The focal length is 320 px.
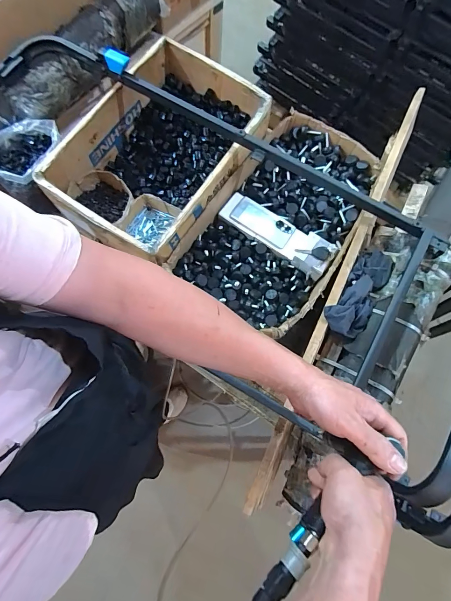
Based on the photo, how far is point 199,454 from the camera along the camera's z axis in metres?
1.38

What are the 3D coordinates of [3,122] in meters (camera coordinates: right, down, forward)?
(-0.533, -0.428, 0.769)

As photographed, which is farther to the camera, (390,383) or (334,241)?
(334,241)

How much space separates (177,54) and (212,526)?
169.9 cm

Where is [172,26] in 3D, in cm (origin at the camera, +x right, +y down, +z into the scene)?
(-19.1, -97.8, 114.2)

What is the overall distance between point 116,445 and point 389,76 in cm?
156.8

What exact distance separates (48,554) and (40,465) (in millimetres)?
88

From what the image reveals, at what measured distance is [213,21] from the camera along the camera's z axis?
49.34 inches

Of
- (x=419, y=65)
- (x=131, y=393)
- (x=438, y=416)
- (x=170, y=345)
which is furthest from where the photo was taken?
(x=438, y=416)

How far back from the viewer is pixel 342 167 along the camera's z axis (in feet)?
2.82

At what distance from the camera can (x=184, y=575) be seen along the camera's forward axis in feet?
3.99

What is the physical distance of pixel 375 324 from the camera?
2.183 feet

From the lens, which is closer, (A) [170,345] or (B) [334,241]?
(A) [170,345]

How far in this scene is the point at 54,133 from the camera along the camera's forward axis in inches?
30.75

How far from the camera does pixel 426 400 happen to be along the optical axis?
58.61 inches

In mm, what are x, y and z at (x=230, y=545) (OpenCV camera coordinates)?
(20, 981, 1280)

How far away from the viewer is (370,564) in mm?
273

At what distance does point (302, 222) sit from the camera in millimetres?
845

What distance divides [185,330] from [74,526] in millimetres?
240

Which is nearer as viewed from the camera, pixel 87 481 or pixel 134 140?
pixel 87 481

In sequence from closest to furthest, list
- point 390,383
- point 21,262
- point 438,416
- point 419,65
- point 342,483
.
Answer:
1. point 21,262
2. point 342,483
3. point 390,383
4. point 419,65
5. point 438,416

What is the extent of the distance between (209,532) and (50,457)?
1337mm

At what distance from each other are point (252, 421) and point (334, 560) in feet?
3.77
